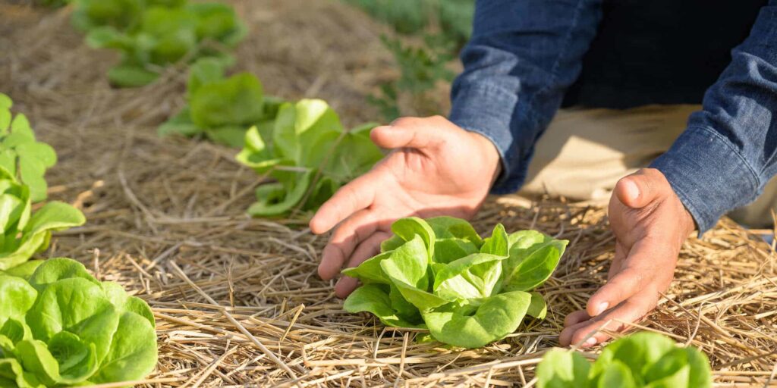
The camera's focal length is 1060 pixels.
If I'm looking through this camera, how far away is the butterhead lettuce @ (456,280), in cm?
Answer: About 96.1 centimeters.
